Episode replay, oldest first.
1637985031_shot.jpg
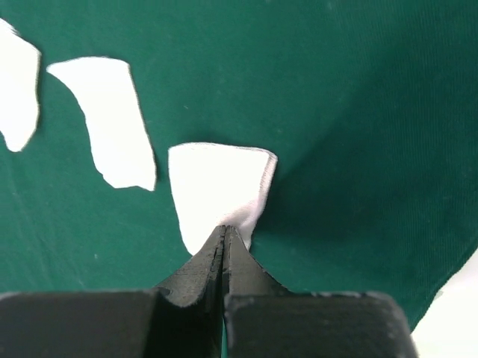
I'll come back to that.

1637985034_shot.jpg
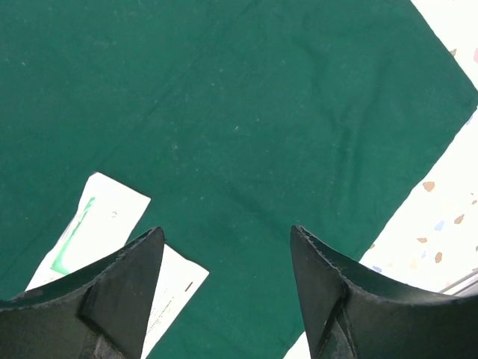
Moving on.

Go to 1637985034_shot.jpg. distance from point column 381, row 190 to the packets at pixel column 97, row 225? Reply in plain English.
Just about 31.1 centimetres.
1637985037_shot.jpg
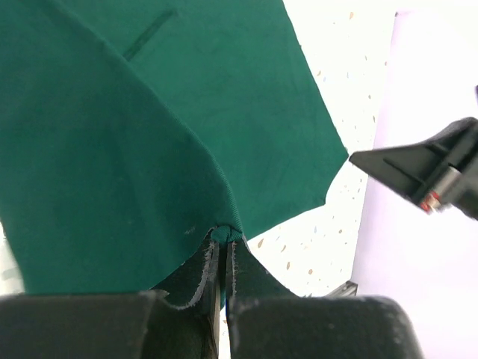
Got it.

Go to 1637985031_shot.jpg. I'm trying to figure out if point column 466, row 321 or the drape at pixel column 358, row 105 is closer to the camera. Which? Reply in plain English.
The closer one is the drape at pixel column 358, row 105.
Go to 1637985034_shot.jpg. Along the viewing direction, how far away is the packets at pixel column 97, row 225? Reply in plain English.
The packets at pixel column 97, row 225 sits about 27.4 centimetres away.
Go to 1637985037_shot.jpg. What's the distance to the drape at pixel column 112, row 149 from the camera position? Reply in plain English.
The drape at pixel column 112, row 149 sits about 20.1 centimetres away.
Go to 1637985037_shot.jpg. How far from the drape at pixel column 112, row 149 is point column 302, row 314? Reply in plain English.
About 19.8 centimetres.
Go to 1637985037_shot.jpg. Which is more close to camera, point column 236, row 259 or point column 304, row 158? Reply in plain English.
The closer one is point column 236, row 259.
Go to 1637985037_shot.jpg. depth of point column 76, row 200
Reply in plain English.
20.5 centimetres from the camera.
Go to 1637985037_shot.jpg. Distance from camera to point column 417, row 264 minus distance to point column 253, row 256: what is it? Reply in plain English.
Around 62.9 centimetres deeper.
